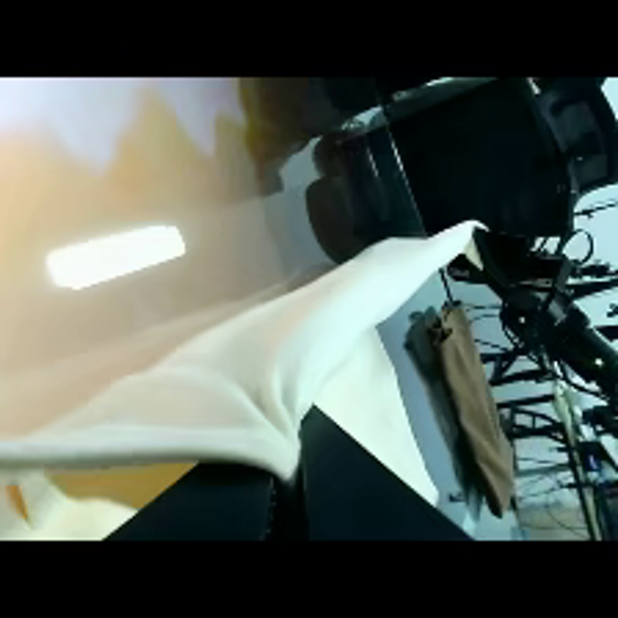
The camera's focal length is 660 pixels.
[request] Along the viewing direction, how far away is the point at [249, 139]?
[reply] About 57.3 centimeters
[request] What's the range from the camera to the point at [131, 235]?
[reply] About 39.2 centimeters
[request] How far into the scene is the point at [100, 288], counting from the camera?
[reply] About 35.7 centimeters
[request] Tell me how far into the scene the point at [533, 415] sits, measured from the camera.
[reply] About 302.2 centimeters
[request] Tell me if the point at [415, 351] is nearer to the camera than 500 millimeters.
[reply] No
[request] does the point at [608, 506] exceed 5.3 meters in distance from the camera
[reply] No
